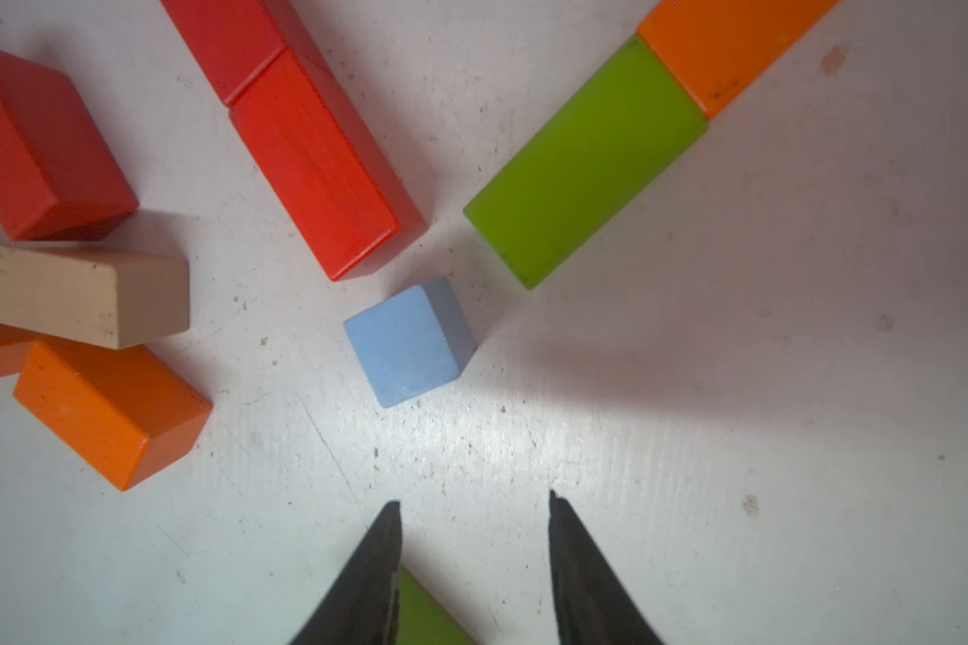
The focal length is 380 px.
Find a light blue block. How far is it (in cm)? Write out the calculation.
Location: (412, 338)
Edges: (393, 297), (435, 387)
Size in the image = √((435 - 393)² + (387 - 297)²) = 99 px
True size ≈ 3.0 cm
Distance from the camera = focal length · true size / size in the image = 380 · 3.0 / 99 = 11.5 cm
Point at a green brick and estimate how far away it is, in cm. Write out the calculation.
Location: (631, 121)
Edges: (547, 123), (623, 206)
Size in the image = √((623 - 547)² + (206 - 123)²) = 113 px
True size ≈ 3.1 cm
Distance from the camera = focal length · true size / size in the image = 380 · 3.1 / 113 = 10.4 cm
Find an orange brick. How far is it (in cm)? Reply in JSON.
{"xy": [109, 400], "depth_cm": 14.5}
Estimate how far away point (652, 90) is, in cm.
10.1
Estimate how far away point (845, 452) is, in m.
0.132
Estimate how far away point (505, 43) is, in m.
0.129
